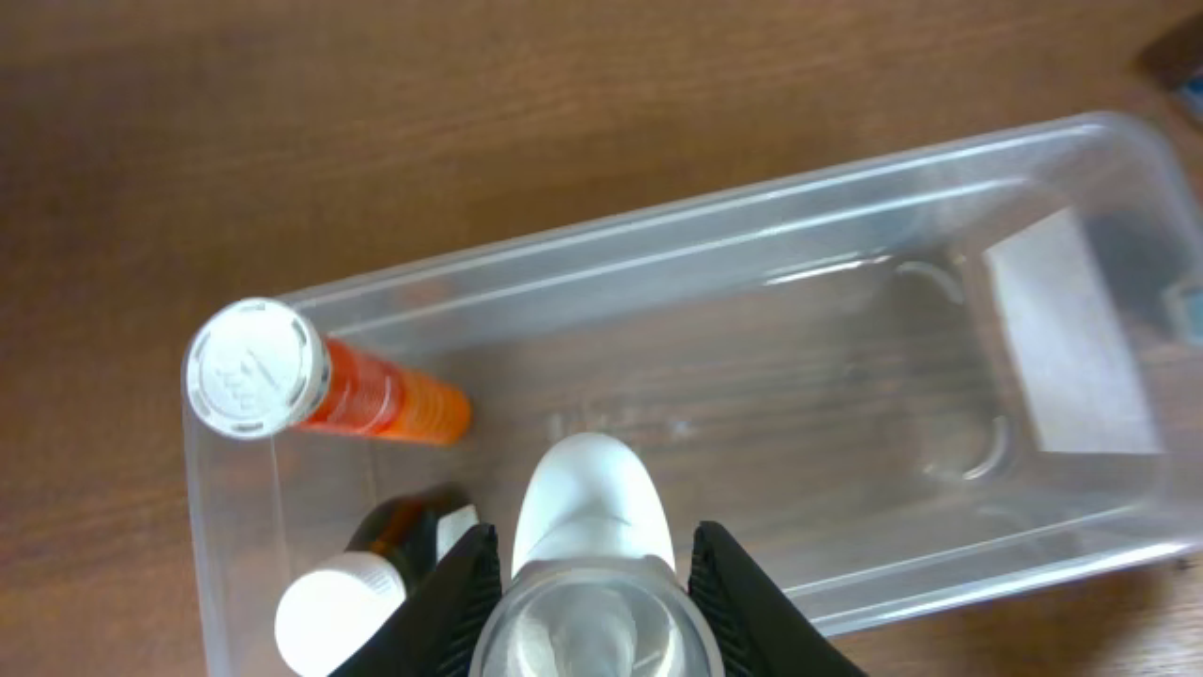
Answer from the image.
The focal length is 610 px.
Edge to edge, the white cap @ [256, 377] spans 3 cm.
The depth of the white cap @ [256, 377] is 15 cm.
